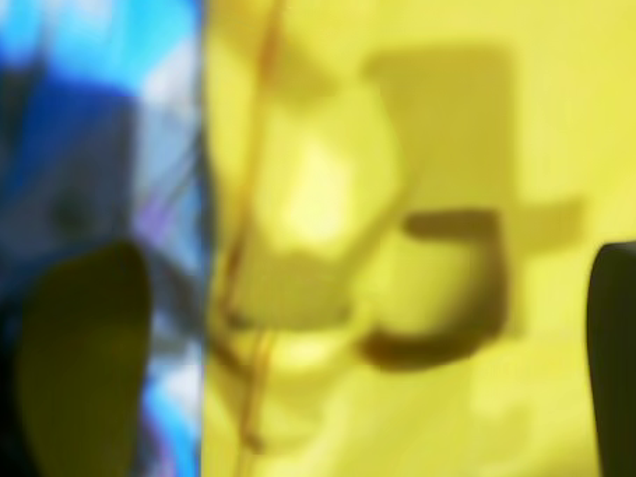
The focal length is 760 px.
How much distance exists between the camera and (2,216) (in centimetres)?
16.1

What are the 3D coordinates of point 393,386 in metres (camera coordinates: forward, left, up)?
(0.178, -0.018, -0.036)

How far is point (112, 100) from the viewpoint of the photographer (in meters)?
0.157

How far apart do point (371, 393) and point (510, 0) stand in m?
0.091

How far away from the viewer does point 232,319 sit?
0.170m

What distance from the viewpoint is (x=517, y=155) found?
6.61 inches

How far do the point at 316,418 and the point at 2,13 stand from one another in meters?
0.104

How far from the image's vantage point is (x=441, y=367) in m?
0.179

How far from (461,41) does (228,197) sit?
58mm

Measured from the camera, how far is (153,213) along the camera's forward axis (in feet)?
0.535

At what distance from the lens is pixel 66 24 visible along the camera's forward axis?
154 mm

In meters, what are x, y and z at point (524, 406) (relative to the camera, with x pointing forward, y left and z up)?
(0.183, -0.052, -0.042)

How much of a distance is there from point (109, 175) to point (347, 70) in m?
0.052

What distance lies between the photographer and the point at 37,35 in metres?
0.154

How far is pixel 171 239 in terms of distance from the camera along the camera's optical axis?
16.5 centimetres

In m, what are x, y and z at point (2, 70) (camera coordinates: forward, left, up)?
(0.155, 0.059, 0.031)

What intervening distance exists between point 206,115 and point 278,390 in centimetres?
6.3

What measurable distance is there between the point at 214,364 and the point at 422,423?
0.053m
